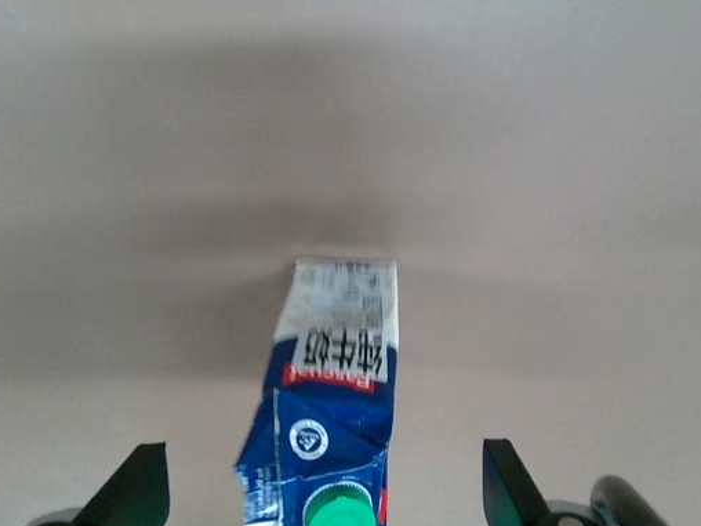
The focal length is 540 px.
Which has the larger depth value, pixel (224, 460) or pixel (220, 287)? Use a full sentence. Of the pair pixel (224, 460) and pixel (220, 287), the one farther out is pixel (224, 460).
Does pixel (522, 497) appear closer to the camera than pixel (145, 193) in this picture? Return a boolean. True
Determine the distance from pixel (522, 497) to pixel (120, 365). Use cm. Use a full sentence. The vector from pixel (522, 497) to pixel (120, 365) has a length of 41.1 cm.
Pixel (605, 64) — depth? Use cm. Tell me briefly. Pixel (605, 64) appears at a camera distance of 34.4 cm.
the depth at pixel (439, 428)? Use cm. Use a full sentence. In this image, the depth of pixel (439, 428) is roughly 47.2 cm.
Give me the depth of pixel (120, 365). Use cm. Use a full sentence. Seen from the camera, pixel (120, 365) lies at a depth of 45.4 cm.
